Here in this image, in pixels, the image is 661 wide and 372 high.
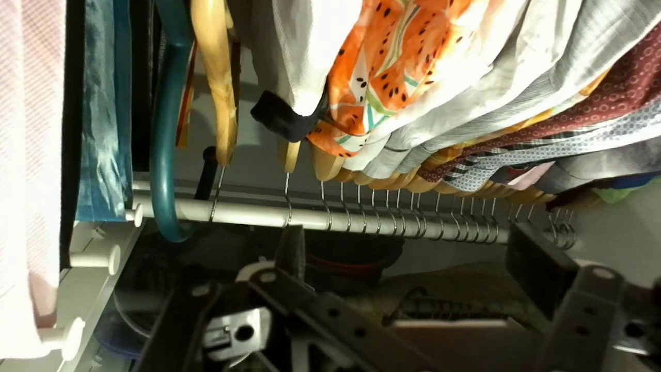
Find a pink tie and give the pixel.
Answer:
(30, 155)

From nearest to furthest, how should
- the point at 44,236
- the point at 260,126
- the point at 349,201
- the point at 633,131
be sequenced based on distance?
the point at 44,236, the point at 633,131, the point at 349,201, the point at 260,126

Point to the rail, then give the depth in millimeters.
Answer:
[250, 213], 451 millimeters

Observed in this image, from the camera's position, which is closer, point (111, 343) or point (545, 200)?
point (111, 343)

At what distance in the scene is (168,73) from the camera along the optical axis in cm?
27.6

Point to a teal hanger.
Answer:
(163, 129)

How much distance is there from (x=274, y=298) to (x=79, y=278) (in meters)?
0.30

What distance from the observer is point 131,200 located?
0.947ft

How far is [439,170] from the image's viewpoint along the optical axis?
1.374 ft

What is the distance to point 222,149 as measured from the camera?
0.38m

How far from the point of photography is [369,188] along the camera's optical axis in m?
0.50

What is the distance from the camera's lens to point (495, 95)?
0.28m

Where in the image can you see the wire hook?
(287, 198)

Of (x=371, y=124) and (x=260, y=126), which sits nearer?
(x=371, y=124)

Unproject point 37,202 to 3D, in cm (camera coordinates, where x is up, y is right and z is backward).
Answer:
(-0.6, -11.3, -14.5)

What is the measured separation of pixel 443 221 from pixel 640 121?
0.900ft

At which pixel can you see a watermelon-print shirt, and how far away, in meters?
(387, 77), 0.318 meters

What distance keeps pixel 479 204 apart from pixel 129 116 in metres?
0.48

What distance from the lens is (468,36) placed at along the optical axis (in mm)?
249

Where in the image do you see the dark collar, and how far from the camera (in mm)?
(287, 115), 355 mm

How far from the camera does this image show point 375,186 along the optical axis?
0.47 meters

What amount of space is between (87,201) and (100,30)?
0.12 m

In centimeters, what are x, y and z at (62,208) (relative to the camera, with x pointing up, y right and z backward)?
(-0.8, -11.3, -15.8)
